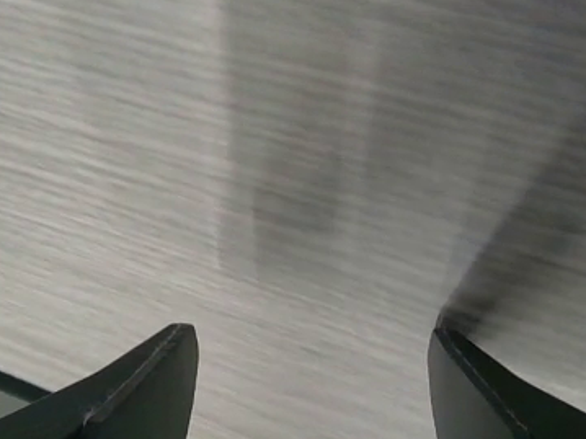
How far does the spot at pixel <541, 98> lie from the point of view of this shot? 10 cm
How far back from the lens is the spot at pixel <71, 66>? 14 cm
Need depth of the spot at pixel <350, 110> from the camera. 12 cm
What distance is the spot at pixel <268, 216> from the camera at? 14 cm
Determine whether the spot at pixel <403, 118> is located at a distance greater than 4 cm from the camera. Yes
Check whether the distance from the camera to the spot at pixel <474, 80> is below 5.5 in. Yes
